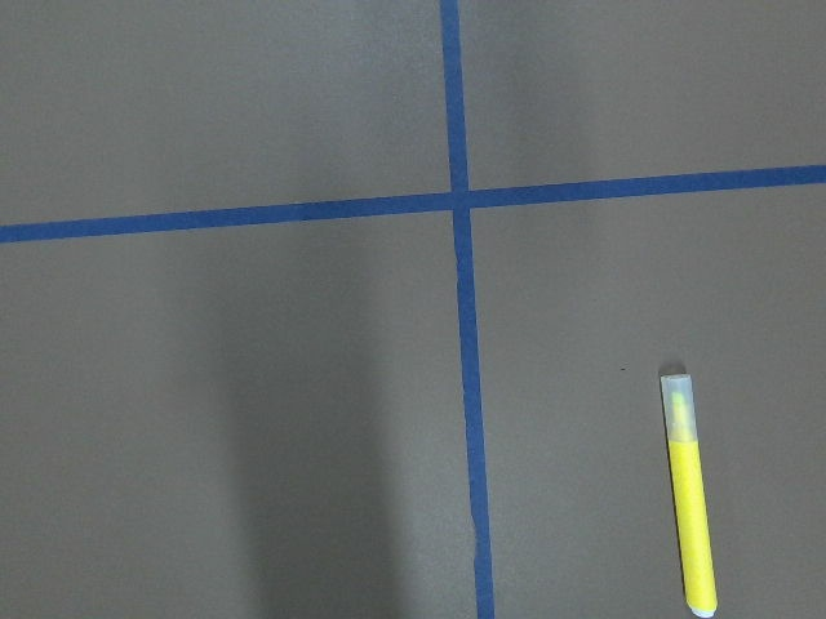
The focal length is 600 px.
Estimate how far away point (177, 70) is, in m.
0.34
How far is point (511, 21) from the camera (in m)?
0.33
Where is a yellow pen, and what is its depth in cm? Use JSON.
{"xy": [689, 511], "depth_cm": 32.9}
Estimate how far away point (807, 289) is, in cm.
33.0
